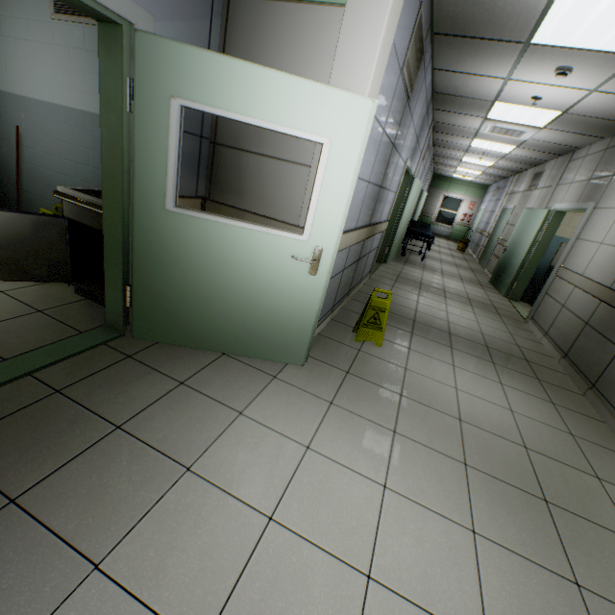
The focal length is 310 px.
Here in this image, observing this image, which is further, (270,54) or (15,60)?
(15,60)

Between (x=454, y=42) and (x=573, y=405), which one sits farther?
(x=454, y=42)

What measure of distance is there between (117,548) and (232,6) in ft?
11.1

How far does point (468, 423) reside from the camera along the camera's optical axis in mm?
2549

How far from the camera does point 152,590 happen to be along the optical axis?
116 cm

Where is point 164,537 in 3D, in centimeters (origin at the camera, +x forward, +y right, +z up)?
(132, -61, -99)

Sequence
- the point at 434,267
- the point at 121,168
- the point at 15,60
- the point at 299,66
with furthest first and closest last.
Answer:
the point at 434,267 > the point at 15,60 > the point at 299,66 > the point at 121,168

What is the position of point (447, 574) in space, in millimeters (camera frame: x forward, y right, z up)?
(1452, 660, -1259)

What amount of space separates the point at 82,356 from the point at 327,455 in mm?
1859

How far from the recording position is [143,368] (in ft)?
7.38

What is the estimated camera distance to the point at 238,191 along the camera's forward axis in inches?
107

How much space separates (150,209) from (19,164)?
286 cm

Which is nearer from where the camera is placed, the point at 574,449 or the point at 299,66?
the point at 299,66

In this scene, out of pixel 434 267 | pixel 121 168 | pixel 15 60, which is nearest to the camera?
pixel 121 168

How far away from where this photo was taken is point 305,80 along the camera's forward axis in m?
1.87

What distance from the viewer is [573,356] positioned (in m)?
4.00

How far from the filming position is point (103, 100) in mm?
1950

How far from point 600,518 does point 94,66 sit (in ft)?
17.3

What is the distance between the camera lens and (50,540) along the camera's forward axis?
123 cm

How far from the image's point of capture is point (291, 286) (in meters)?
2.39

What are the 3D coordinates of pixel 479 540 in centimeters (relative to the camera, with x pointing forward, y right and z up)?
(164, 92, -124)

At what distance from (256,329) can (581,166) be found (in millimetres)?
7209

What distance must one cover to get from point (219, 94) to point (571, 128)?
6.34 metres
